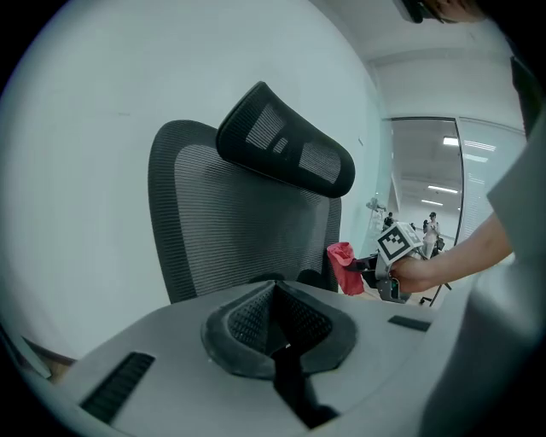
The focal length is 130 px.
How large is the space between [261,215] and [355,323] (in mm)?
229

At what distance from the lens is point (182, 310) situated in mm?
55

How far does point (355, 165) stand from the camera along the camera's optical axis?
68.3cm

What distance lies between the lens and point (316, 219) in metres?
0.375

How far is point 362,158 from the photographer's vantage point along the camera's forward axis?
0.736m

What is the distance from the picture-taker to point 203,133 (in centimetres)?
18.5

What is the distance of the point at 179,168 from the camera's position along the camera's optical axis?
6.57 inches

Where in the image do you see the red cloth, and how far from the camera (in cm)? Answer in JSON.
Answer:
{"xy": [348, 282], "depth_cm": 31.3}

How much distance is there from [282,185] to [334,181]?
0.149 metres

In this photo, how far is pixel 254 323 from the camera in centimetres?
7.5

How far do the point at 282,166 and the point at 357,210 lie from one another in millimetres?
831

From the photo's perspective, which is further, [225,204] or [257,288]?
[225,204]

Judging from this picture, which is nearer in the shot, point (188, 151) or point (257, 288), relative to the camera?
point (257, 288)

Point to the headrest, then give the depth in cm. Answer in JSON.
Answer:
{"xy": [285, 153], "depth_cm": 22.8}

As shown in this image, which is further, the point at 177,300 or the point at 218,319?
the point at 177,300

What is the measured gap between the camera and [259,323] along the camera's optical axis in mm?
80

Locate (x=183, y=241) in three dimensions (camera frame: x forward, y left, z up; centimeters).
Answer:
(16.7, 13.4, -3.5)

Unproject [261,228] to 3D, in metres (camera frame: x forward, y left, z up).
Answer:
(0.259, 0.025, -0.021)

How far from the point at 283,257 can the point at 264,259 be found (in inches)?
2.05
